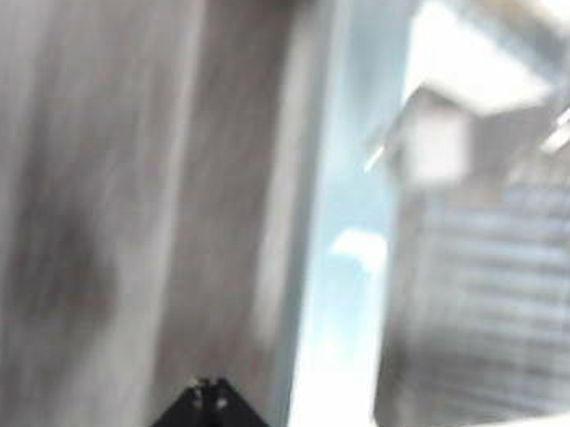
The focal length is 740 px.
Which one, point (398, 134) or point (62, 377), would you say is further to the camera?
point (398, 134)

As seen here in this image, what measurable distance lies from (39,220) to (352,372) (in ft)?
0.321

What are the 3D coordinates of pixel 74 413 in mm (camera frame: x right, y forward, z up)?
(-46, 156, -44)

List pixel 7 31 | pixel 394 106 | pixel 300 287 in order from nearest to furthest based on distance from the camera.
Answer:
pixel 7 31 < pixel 300 287 < pixel 394 106

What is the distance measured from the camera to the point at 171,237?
176 mm

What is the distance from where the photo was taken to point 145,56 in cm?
16.7

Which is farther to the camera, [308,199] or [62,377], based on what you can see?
[308,199]

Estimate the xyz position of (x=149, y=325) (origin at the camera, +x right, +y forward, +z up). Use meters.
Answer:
(-0.032, 0.171, -0.026)

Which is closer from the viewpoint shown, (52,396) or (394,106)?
(52,396)

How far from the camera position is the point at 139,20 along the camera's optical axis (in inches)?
6.50

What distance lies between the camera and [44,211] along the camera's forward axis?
0.149m

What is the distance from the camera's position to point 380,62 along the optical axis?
202 mm

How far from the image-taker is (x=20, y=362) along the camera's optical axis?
0.147m

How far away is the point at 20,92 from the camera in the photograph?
0.144m

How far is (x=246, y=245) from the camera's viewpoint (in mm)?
194

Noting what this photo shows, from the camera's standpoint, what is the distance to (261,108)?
19.6cm

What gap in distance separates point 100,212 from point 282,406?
0.070 m

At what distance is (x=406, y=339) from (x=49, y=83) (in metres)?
0.137

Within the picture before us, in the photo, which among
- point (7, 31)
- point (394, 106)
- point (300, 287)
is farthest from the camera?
point (394, 106)

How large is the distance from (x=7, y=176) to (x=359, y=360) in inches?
4.30

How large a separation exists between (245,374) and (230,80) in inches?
3.04

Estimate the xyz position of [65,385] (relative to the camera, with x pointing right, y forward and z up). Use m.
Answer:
(-0.047, 0.155, -0.037)

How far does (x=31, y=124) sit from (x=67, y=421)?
64 millimetres
